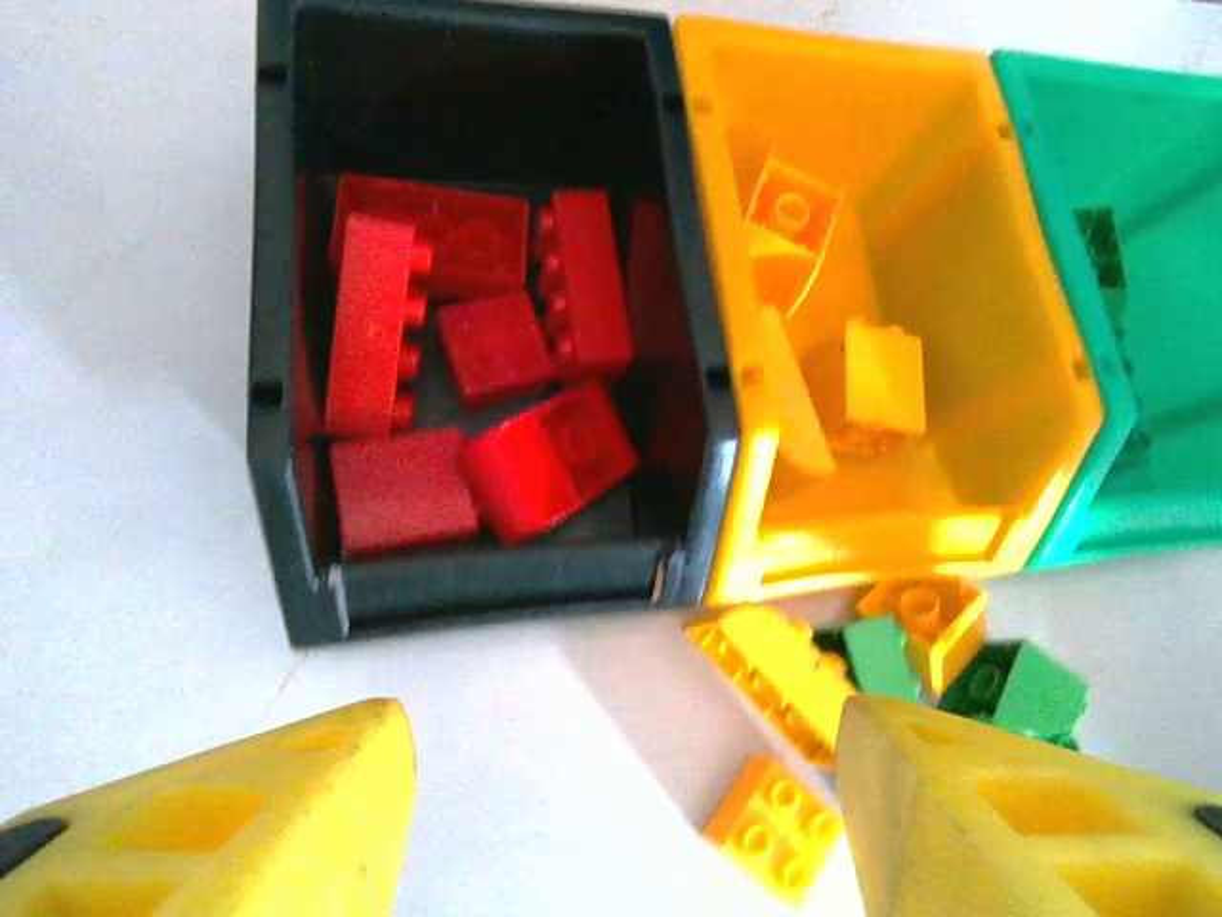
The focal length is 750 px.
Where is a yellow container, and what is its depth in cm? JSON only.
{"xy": [936, 253], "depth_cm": 28.4}
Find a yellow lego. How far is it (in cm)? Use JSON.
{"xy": [770, 826], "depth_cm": 22.9}
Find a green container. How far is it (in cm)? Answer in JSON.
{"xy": [1121, 144], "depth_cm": 31.0}
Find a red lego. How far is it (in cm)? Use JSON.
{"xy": [541, 467], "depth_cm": 22.0}
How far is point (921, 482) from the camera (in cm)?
29.2
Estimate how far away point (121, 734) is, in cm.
21.3
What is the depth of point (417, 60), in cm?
22.9
